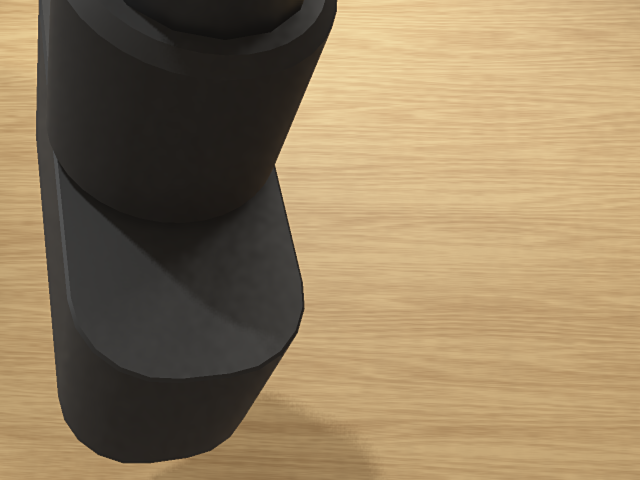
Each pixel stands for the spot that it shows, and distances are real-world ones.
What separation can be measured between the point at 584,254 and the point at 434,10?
0.15 m

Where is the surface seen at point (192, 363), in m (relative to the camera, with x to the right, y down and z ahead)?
(-0.026, 0.025, 0.176)

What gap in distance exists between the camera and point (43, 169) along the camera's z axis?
231 mm

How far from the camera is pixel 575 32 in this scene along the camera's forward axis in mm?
449

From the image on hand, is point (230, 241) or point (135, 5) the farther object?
point (230, 241)

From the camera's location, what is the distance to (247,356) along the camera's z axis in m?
0.18

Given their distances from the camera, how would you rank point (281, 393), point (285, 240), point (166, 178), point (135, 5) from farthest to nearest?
point (281, 393)
point (285, 240)
point (166, 178)
point (135, 5)

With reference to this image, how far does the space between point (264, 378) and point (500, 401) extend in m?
0.23

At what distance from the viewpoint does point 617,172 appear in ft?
1.40

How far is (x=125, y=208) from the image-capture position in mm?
184

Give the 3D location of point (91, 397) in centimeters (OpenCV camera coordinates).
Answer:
(-5.0, 3.5, 19.0)

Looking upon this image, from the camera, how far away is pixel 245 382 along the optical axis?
18.4 centimetres

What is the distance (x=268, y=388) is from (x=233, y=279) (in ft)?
0.75

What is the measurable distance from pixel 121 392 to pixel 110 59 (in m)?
0.07

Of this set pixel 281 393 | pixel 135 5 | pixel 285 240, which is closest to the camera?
pixel 135 5

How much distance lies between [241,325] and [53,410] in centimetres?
26.3

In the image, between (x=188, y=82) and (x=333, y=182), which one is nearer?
(x=188, y=82)

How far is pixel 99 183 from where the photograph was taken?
0.18 meters

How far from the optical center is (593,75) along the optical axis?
0.44m

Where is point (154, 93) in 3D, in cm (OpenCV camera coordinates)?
(-2.9, -2.6, 15.2)

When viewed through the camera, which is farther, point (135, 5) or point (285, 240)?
point (285, 240)

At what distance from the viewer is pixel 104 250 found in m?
0.18

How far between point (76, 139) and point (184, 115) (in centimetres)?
3.0
